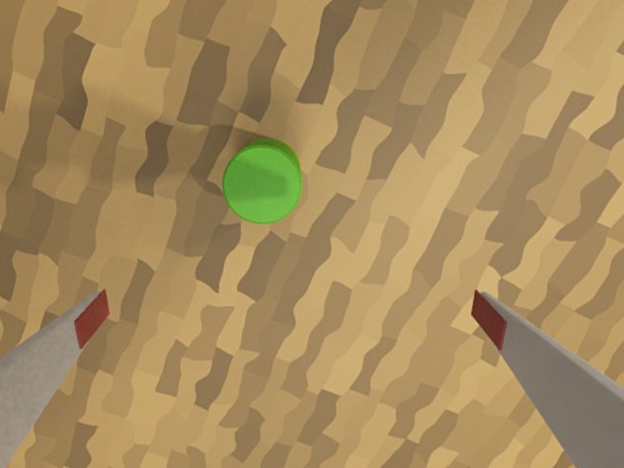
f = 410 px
The direct distance between the cylinder located at (263, 181) and the surface at (247, 188) works out to 1 cm.
Comparing the cylinder located at (263, 181) with the surface at (75, 203), the object at greater depth is the surface at (75, 203).
The camera sees the surface at (247, 188) at a depth of 20 cm.
Of the surface at (423, 336) and the surface at (205, 105), the camera is farther from the surface at (423, 336).
The distance between the camera and the surface at (583, 237) comes out to 26 cm.
